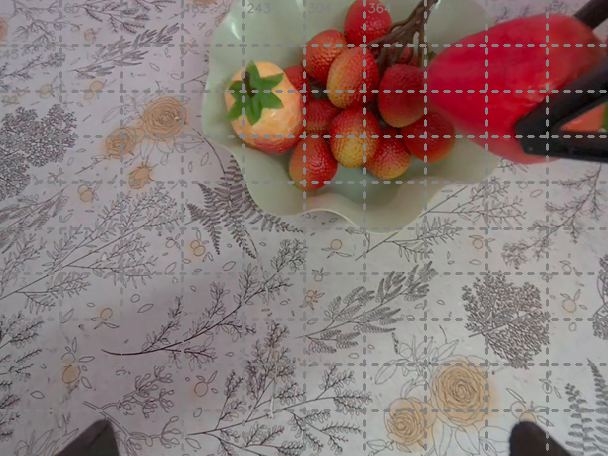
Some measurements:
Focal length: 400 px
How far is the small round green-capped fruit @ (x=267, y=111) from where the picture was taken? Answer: around 0.258 meters
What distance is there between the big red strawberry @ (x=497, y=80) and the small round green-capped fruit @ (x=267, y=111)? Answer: around 0.147 meters
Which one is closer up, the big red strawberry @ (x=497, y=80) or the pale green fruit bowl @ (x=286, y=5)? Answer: the big red strawberry
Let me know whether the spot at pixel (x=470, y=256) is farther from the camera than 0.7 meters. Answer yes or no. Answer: no
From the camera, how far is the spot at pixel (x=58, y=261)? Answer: around 0.320 meters
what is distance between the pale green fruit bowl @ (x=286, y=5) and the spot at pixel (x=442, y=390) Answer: around 0.299 meters
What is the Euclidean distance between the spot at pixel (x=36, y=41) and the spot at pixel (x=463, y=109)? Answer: around 0.425 meters
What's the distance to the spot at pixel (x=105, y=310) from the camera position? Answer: around 0.305 meters
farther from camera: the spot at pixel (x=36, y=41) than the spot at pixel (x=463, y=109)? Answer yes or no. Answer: yes
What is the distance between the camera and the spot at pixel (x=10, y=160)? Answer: around 0.354 meters
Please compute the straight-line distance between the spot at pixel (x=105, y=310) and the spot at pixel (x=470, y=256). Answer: around 0.273 meters
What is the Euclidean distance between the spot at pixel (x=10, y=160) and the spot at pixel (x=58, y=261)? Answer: around 0.106 meters
